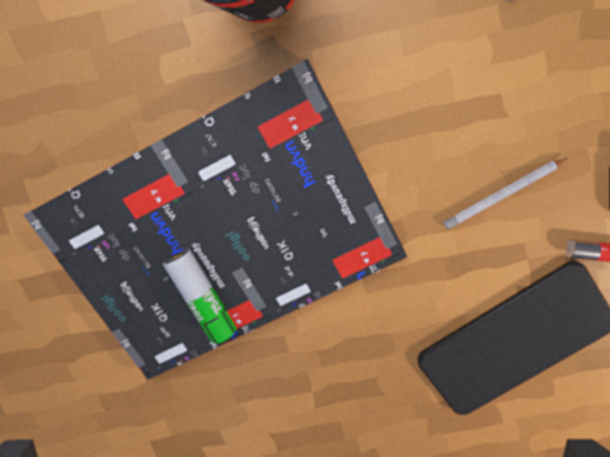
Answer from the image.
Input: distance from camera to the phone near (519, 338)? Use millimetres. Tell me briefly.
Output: 391mm, roughly.
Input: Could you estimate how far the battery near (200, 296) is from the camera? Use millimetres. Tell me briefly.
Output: Around 361mm.
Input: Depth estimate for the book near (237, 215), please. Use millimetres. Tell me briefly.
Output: Somewhere near 361mm.
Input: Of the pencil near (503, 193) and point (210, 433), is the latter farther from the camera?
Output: Yes.
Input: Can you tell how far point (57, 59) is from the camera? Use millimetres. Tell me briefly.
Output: Roughly 346mm from the viewpoint.
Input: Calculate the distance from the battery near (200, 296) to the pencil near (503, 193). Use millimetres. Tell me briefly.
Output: I'd say 230mm.
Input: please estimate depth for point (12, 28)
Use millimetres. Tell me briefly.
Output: Maybe 341mm.
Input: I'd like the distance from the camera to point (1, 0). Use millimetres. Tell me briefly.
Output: Somewhere near 336mm.
